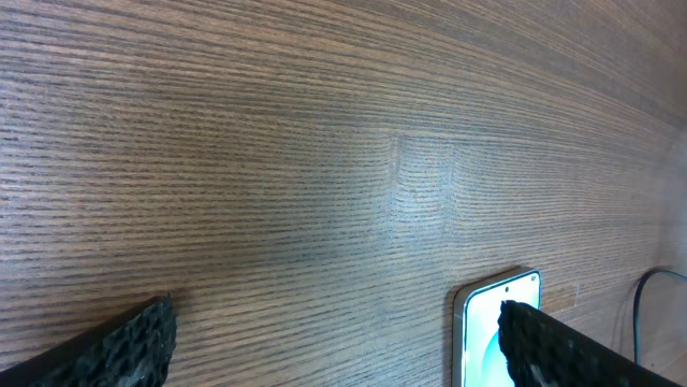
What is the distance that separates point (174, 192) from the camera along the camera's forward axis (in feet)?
0.339

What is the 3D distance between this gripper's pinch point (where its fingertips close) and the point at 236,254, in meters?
0.042

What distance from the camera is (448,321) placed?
17.8 centimetres

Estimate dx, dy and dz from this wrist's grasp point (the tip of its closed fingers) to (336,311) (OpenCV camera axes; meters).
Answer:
(-0.002, 0.013, 0.044)

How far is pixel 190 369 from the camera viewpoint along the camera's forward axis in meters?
0.110

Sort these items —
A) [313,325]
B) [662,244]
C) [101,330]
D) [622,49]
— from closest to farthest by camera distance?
[101,330] → [313,325] → [622,49] → [662,244]

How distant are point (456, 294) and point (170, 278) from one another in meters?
0.136

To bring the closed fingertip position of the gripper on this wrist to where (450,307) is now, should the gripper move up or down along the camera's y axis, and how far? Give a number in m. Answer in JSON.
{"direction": "down", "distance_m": 0.024}

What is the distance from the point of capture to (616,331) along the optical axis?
0.309 meters

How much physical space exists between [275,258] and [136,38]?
0.257 ft

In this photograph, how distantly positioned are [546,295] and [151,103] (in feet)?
0.825

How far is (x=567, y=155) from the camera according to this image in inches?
9.13

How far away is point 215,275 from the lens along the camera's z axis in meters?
0.112

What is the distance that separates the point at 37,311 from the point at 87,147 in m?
0.044

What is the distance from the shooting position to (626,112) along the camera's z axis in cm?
27.9

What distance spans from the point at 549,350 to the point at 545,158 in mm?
171

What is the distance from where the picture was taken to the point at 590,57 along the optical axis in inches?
9.37

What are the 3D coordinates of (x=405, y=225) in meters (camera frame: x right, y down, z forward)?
(0.027, 0.014, 0.156)

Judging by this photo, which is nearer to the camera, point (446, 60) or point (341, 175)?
point (341, 175)

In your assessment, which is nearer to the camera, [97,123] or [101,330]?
[101,330]

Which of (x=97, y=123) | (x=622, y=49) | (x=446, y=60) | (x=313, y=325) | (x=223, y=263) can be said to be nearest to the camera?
(x=97, y=123)

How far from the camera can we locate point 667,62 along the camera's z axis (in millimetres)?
319

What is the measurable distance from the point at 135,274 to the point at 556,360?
0.359ft

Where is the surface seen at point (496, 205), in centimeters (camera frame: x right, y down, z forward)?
(8.4, 0.6, 19.2)

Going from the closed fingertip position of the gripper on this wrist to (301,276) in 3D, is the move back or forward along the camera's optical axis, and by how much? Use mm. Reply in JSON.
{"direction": "forward", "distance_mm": 34}

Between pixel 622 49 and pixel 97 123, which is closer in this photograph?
pixel 97 123

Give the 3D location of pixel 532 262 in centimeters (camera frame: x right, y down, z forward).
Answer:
(11.9, 4.3, 21.9)
